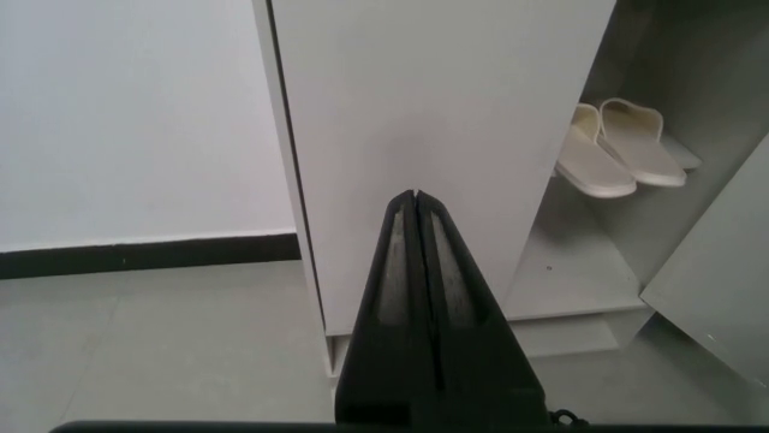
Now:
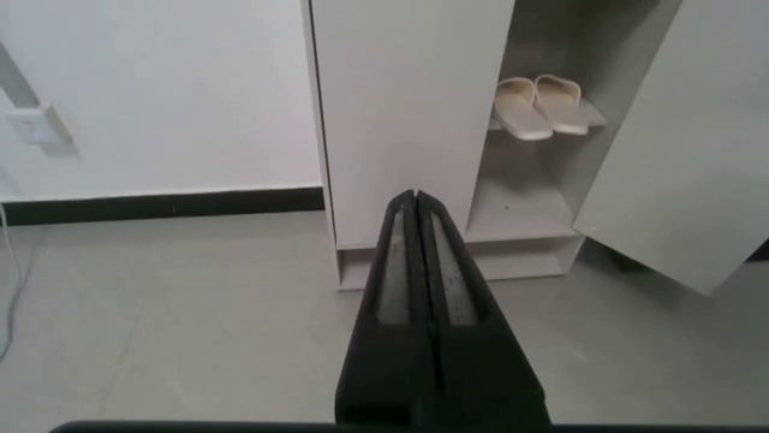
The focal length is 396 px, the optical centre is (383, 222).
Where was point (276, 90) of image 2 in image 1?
[246, 117]
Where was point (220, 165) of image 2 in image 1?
[179, 208]
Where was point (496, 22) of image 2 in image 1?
[579, 25]
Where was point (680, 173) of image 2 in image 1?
out of view
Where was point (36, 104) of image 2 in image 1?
out of view
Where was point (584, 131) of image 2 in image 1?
[681, 183]
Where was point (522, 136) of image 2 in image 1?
[591, 191]
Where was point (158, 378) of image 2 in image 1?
out of view
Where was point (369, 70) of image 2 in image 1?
[366, 104]
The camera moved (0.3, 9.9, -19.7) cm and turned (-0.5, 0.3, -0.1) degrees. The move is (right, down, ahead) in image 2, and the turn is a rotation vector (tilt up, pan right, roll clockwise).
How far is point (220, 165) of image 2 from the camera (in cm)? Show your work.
Match in image 1: (179, 208)
Lens distortion: small
Without the rotation = (179, 208) rotated by (0.5, -0.3, 0.1) degrees = (176, 204)
Shift in x = 176 - 220 = -44 px
Pixels from centre = 176 - 383 = -207 px
Depth = (focal length × move right - pixels from centre × move ahead) / shift = (396 × 0.3 - (-207) × (-19.7)) / (-44) = (118.8 - 4077.9) / (-44) = -3959.1 / (-44) = 90.0 cm
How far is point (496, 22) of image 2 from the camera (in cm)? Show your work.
Match in image 1: (579, 25)
Lens distortion: small
Without the rotation = (579, 25) rotated by (0.5, -0.3, 0.1) degrees = (578, 22)
Shift in x = 578 - 496 = 82 px
Pixels from centre = 578 - 383 = 195 px
Depth = (focal length × move right - pixels from centre × move ahead) / shift = (396 × 0.3 - 195 × (-19.7)) / 82 = (118.8 - (-3841.5)) / 82 = 3960.3 / 82 = 48.3 cm
